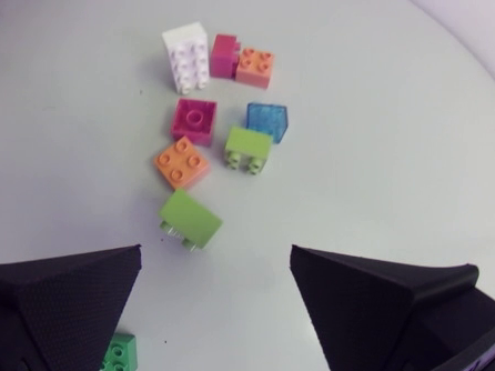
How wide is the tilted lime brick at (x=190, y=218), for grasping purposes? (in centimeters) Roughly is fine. 2
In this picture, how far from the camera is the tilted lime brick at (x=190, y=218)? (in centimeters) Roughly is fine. 13
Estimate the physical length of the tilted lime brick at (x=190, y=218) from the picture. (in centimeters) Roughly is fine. 3
